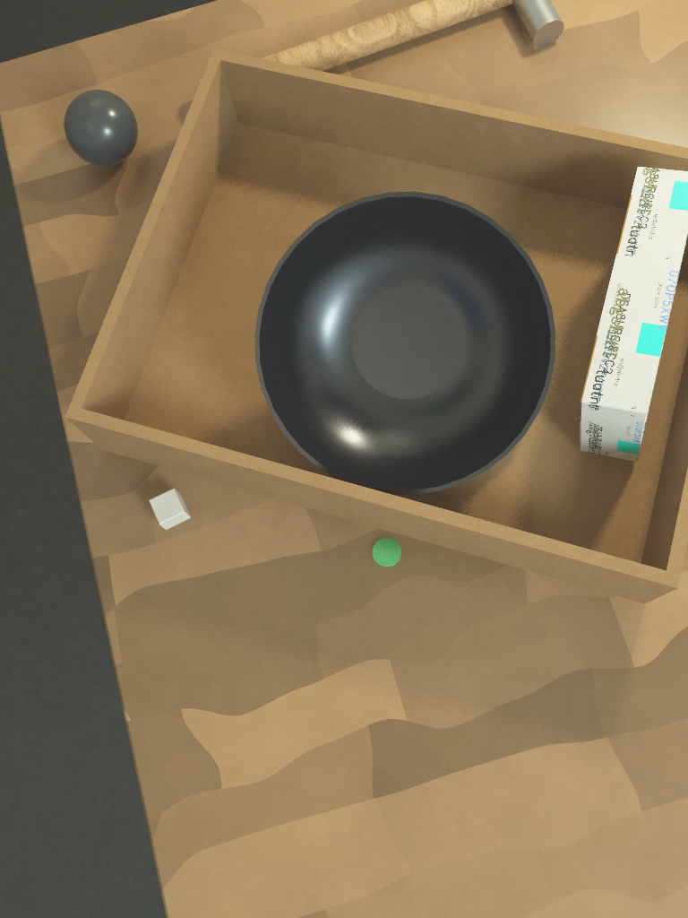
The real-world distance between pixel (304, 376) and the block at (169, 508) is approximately 13.2 centimetres.
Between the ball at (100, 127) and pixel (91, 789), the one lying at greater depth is pixel (91, 789).
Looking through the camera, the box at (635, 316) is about 54.9 centimetres away.
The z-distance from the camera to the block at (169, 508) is 61.3 centimetres.
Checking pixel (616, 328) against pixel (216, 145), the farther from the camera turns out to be pixel (216, 145).
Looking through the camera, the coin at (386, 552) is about 61.2 centimetres away.
